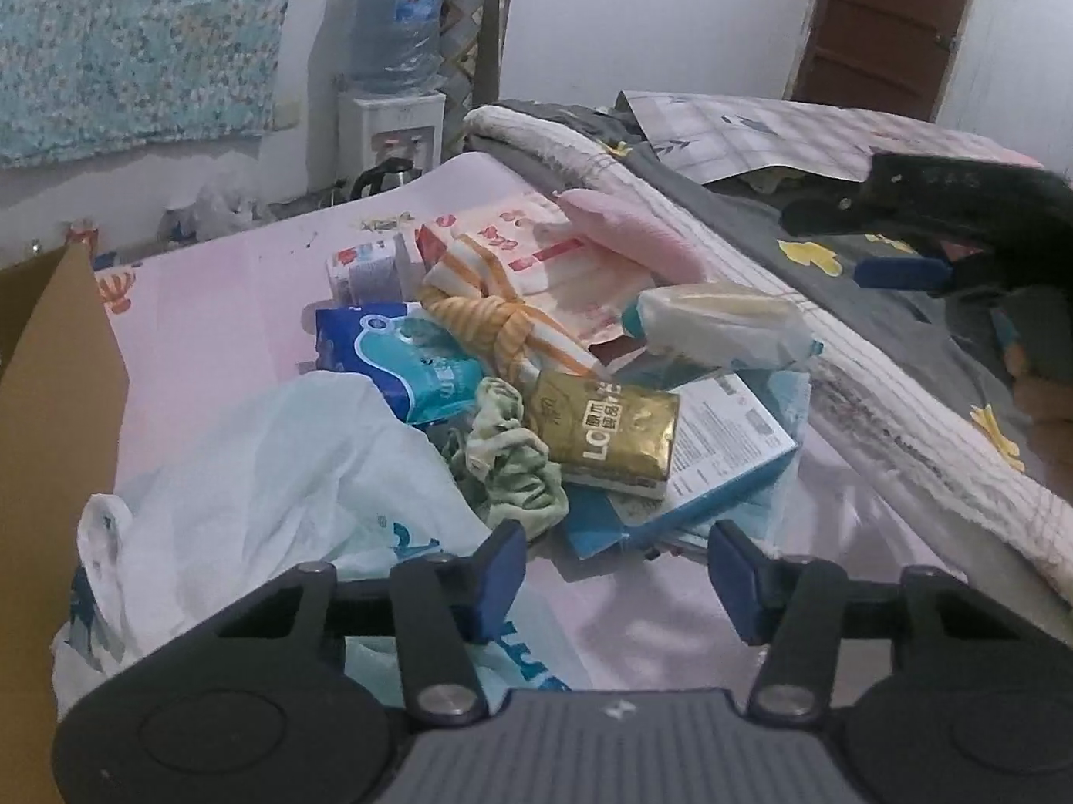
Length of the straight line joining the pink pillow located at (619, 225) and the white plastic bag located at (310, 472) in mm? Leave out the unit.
274
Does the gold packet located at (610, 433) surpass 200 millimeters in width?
No
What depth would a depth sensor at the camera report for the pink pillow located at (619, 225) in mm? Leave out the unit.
376
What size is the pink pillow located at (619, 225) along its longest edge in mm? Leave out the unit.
117
